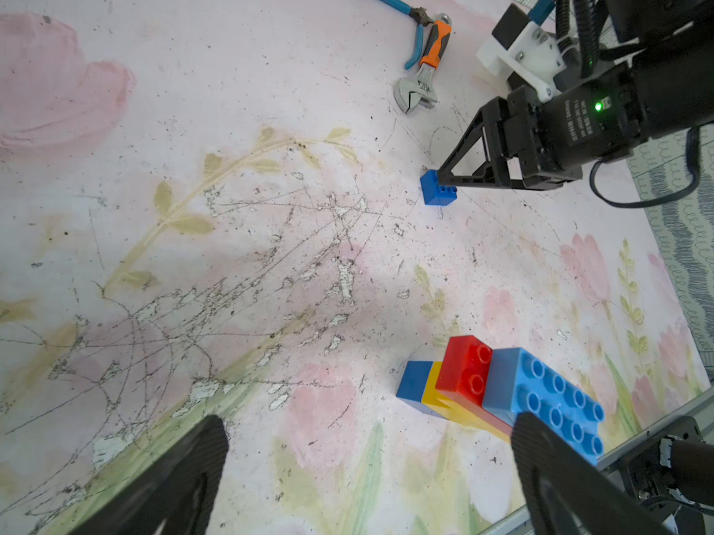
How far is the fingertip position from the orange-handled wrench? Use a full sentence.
The gap from the gripper tips to the orange-handled wrench is around 42.9 cm.
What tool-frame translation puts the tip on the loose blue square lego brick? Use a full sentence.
Measured from the fingertips in the gripper frame, the loose blue square lego brick lies 7.2 cm right, 0.5 cm up and 26.0 cm forward.
